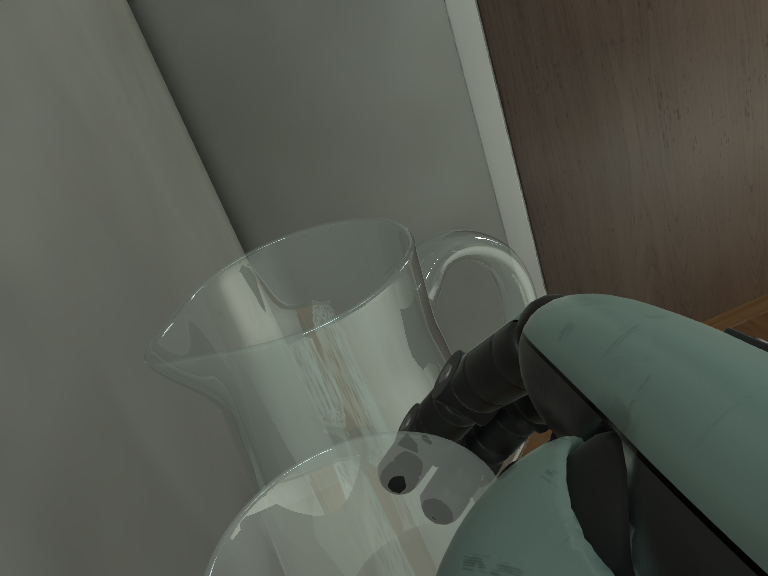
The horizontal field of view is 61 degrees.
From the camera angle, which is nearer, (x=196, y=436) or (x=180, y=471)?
(x=180, y=471)

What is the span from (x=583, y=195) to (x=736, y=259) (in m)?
0.415

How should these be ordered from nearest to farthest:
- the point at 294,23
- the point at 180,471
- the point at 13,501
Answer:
the point at 13,501 < the point at 180,471 < the point at 294,23

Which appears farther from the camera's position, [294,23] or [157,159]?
[294,23]

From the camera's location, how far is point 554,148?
3.896 ft

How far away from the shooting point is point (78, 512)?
21.1 centimetres

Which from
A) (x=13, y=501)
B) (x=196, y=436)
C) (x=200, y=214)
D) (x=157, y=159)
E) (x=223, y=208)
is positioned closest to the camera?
(x=13, y=501)

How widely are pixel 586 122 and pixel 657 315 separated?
116.7 centimetres

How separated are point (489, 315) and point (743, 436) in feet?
3.985

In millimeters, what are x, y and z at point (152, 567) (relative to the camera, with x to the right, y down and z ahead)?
(-89, 107, 249)

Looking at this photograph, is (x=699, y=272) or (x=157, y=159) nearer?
(x=157, y=159)

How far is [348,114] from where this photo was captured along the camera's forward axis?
41.72 inches

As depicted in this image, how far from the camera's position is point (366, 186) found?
3.651ft

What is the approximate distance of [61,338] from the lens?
253mm

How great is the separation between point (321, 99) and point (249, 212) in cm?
21.9

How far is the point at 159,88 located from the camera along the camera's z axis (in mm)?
880

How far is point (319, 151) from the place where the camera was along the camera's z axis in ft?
3.514

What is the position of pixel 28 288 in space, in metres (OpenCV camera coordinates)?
(-0.132, 0.000, 0.242)

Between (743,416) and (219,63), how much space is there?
3.352ft

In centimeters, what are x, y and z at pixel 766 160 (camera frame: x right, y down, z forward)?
(76.9, -25.6, 130.9)

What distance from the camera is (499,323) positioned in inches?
50.53

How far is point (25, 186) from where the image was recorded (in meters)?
0.280

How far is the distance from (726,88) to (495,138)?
1.553 ft
